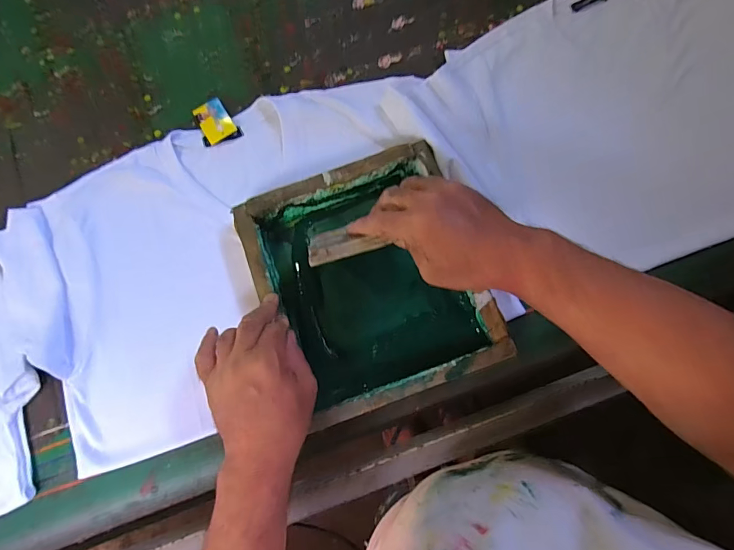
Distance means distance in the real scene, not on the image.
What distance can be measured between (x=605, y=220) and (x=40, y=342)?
683 millimetres

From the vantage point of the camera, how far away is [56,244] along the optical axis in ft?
1.681

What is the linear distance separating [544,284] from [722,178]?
35.3 centimetres

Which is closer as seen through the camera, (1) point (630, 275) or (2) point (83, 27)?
(1) point (630, 275)

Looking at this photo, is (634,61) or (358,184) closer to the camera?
(358,184)

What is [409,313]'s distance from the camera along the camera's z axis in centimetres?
48.1

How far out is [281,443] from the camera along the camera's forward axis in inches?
14.14

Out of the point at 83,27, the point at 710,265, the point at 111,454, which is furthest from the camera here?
the point at 83,27

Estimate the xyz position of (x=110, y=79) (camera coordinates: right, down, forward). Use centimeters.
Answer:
(-35.2, -26.8, 56.8)

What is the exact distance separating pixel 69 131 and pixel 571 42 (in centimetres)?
67.9

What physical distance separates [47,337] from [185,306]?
0.516ft

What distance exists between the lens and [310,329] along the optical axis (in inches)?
18.90

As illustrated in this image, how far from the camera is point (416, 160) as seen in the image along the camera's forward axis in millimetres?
476

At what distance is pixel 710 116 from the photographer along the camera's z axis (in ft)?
1.663

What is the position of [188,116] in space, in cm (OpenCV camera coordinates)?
(-23.7, -21.1, 55.0)

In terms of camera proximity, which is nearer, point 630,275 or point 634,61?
point 630,275

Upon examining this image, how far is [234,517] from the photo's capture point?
335 millimetres

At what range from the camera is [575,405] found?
449 mm

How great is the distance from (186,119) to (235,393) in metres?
0.382

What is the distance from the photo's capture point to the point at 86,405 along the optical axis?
475 millimetres

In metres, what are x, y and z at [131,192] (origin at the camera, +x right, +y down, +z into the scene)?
(-0.297, -0.105, 0.523)

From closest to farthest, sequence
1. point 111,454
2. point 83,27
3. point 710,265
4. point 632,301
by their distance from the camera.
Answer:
point 632,301 → point 111,454 → point 710,265 → point 83,27

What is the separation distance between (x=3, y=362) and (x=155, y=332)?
170 mm
